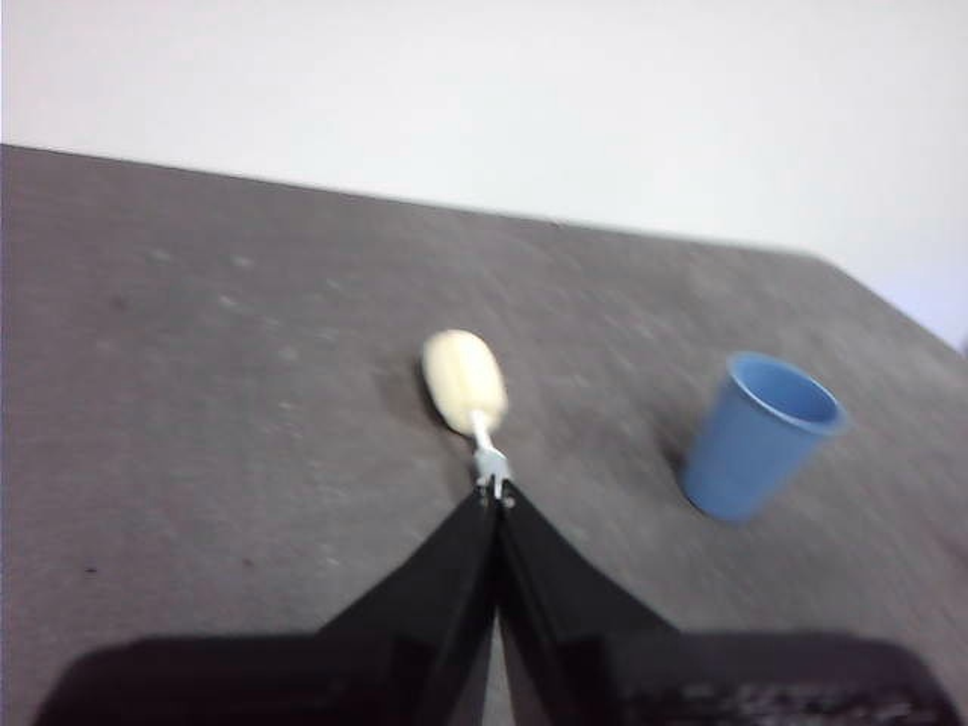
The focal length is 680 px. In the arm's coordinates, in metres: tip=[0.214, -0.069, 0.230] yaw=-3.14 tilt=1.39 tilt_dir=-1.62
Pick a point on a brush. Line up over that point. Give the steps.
Brush: at (465, 386)
Spot straight below the gripper: below the picture
Error right in the picture ~ 0.027 m
Error up in the picture ~ 0.302 m
Picture right, in the arm's axes = (cos(yaw), sin(yaw)) = (cos(-3.14), sin(-3.14)) = (-1.000, -0.002)
Picture up, in the arm's axes = (-sin(yaw), cos(yaw)) = (0.002, -1.000)
Move = error right * picture right + error up * picture up = 0.027 * (-1.000, -0.002) + 0.302 * (0.002, -1.000) = (-0.026, -0.302) m
New position = tip + move = (0.214, -0.069) + (-0.026, -0.302) = (0.188, -0.371) m
Distance to move = sqrt((-0.026)**2 + (-0.302)**2) = 0.303 m
Lined up before the move (within 0.02 m)? 0.303 >= 0.02, so no
